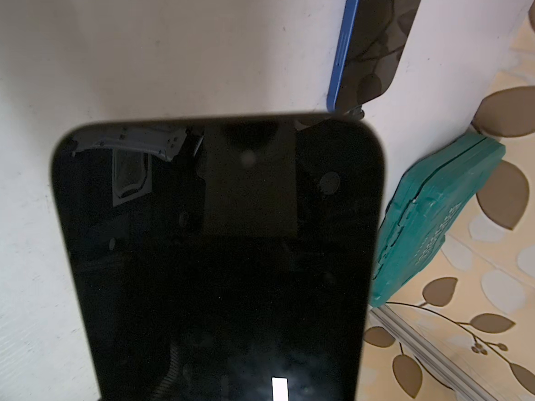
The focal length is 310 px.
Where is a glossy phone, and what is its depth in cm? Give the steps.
Position in the image: (220, 282)
Endpoints: (83, 319), (365, 319)
Size in the image = 365 - 83 = 282 px
Physical size ~ 7.2 cm
Depth = focal length * physical size / size in the image = 310 * 7.2 / 282 = 7.9 cm
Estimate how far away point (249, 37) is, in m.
0.157
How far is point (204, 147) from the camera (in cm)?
6.7
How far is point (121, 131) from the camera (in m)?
0.067
